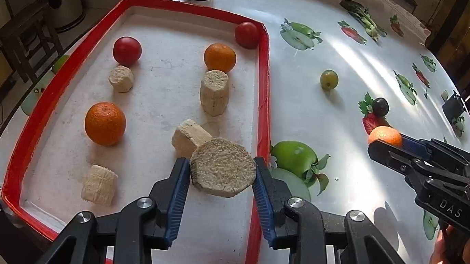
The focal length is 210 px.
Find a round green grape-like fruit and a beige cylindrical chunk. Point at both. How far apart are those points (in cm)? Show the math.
Round green grape-like fruit: at (329, 77), depth: about 24.3 cm
Beige cylindrical chunk: at (215, 82), depth: about 18.3 cm
Difference in the image plane: about 14.6 cm
Depth difference = 24.3 - 18.3 = 6.0 cm
Total distance = sqrt(difference in the image plane^2 + depth difference^2) = sqrt(14.6^2 + 6.0^2) = 15.8 cm
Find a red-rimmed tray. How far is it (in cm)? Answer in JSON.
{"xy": [42, 116], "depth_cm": 14.6}
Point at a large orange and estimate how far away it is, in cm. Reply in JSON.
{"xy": [105, 119], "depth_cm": 14.6}
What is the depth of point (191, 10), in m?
0.27
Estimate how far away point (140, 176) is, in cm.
15.7
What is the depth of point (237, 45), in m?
0.28
